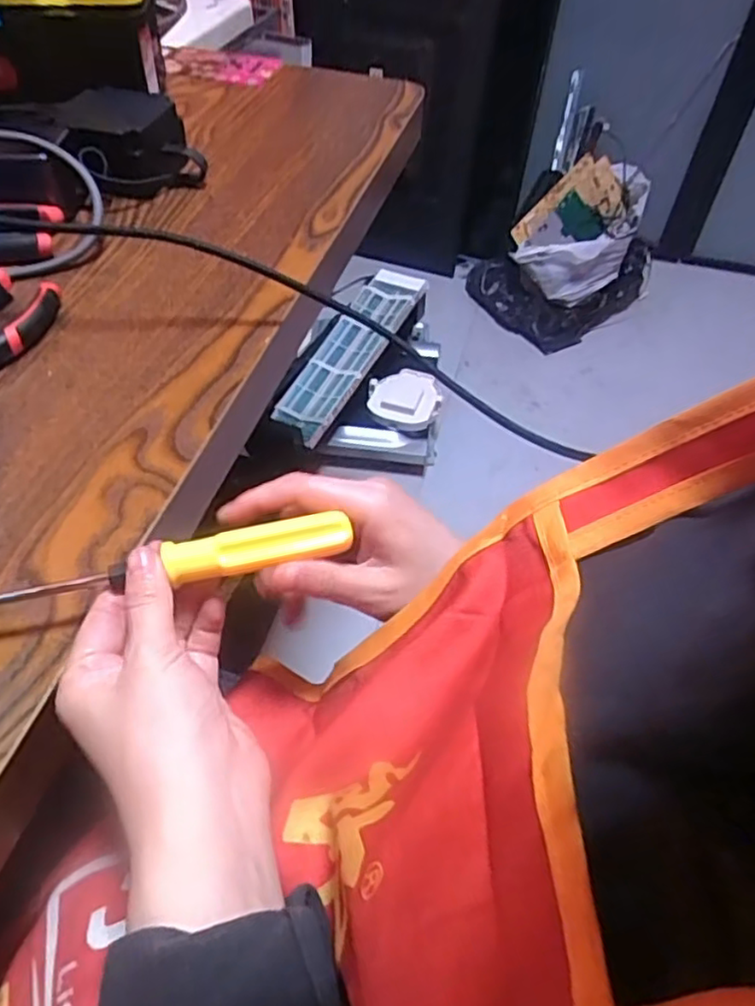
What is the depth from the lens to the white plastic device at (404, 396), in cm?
130.2
